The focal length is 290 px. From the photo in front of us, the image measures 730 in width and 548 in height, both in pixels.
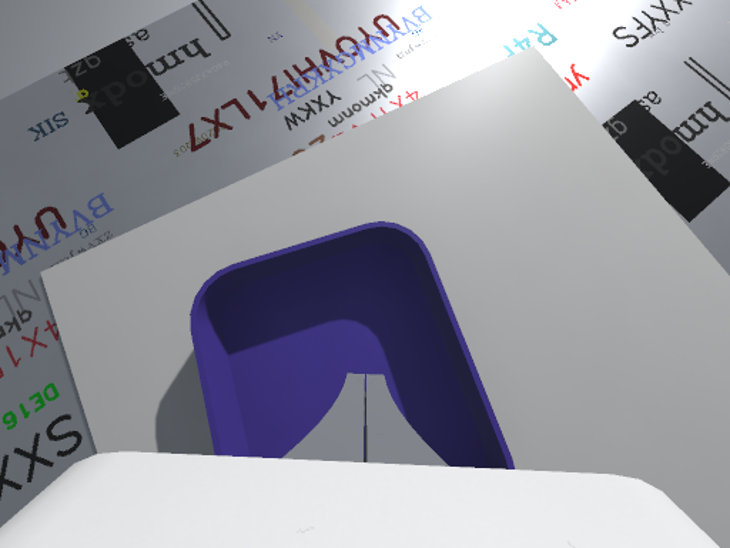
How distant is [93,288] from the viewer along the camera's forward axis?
7.56 inches

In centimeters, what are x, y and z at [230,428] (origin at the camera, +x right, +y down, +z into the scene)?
(-7.3, 8.4, 15.7)

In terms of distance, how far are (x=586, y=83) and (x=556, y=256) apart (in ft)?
0.521

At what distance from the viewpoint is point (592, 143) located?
22.5 centimetres

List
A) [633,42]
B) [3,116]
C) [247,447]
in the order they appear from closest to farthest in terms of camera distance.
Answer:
[247,447] → [3,116] → [633,42]

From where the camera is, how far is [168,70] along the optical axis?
0.236m

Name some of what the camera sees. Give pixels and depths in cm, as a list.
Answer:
- tray [334,327]: 18.6 cm

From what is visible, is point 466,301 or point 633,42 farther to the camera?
point 633,42

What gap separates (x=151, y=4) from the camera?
42.95 inches

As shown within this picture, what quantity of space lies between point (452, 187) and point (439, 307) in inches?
3.80

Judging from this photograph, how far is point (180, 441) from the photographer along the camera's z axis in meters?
0.172

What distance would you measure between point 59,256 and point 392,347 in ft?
0.773

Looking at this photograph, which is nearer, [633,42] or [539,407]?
[539,407]

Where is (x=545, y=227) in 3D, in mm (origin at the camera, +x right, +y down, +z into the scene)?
(130, -33, 208)

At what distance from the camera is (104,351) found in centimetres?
18.3

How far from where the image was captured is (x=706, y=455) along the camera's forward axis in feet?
0.577

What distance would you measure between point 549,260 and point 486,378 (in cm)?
9.4

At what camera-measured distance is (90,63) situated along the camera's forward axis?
0.237 metres
